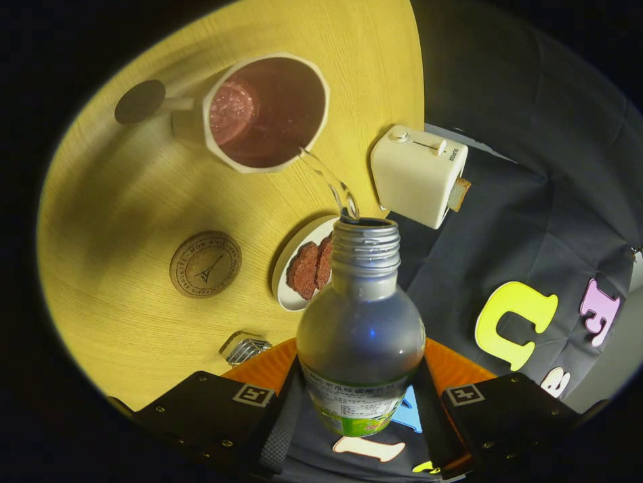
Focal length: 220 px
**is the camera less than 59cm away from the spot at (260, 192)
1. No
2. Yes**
2.

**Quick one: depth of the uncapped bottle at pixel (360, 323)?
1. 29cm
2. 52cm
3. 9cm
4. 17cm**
3.

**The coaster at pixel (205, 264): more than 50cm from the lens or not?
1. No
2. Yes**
1.

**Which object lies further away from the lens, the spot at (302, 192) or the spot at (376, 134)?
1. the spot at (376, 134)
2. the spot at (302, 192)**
1.

